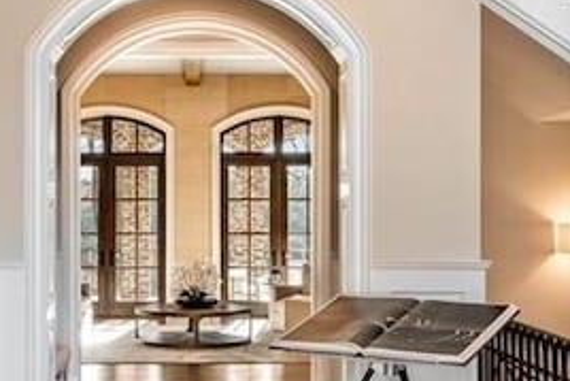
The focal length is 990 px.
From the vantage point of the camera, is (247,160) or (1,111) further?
(247,160)

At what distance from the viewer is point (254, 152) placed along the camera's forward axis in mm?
13862

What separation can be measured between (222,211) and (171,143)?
118 cm

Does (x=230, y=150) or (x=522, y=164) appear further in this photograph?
(x=230, y=150)

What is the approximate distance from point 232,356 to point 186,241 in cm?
414

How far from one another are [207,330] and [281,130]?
338 cm

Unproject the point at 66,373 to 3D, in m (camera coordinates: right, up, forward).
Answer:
(-1.51, -1.27, 6.78)

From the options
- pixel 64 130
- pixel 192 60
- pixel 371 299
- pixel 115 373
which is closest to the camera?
pixel 371 299

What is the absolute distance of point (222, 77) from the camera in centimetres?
1373

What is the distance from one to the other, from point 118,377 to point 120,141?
5822mm

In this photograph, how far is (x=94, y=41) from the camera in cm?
696

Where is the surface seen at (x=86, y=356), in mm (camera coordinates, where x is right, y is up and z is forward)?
(-1999, -1668, 9836)

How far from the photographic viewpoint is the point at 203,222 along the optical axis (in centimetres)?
1374

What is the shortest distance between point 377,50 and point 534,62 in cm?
223

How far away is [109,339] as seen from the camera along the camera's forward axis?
1128cm

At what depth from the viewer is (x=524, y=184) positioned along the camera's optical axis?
309 inches

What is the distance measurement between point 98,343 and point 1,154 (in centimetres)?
593

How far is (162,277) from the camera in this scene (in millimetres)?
13689

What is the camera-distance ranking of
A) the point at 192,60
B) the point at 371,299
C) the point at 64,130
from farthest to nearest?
the point at 192,60
the point at 64,130
the point at 371,299

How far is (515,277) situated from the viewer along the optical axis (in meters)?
7.85

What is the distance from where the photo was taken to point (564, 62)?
6572mm

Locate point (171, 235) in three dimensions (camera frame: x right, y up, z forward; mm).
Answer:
(-1584, -621, 13710)

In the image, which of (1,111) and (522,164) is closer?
(1,111)
